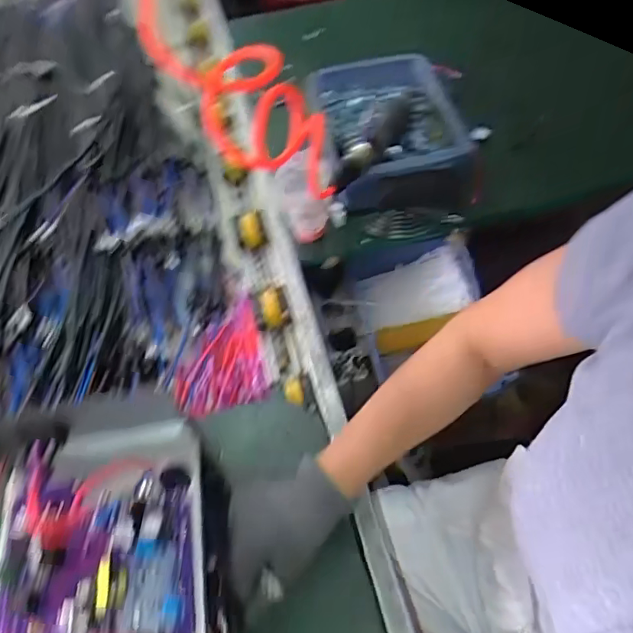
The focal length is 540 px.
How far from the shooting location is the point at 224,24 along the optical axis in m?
1.038

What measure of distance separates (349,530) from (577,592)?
0.240m

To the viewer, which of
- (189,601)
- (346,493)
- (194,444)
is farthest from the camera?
(346,493)

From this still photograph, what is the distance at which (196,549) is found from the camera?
15.10 inches

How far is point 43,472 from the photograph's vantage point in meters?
0.391

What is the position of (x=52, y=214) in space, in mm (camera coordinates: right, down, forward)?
(-407, -157, 837)

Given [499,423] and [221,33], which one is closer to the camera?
[499,423]

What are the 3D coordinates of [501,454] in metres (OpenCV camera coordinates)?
(0.238, 0.178, 0.699)

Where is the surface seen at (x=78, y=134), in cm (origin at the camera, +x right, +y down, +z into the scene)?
(-43.2, -33.0, 98.3)

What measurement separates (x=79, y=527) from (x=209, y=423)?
0.669ft

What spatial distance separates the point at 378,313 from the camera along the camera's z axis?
0.718m

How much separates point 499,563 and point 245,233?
20.59 inches

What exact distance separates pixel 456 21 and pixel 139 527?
81.9cm

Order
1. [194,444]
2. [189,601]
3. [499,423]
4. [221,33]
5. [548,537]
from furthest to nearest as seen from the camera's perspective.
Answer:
[221,33]
[499,423]
[194,444]
[189,601]
[548,537]

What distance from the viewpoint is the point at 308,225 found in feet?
2.273

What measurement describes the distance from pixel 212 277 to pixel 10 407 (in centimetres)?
30.8

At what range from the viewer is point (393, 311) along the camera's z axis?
0.724m

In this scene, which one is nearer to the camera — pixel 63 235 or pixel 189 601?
pixel 189 601

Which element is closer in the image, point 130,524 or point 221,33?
point 130,524

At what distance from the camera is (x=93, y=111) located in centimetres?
98.4

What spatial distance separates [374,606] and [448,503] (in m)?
0.210

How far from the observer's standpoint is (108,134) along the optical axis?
103.0 centimetres

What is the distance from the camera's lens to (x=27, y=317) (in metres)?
0.702
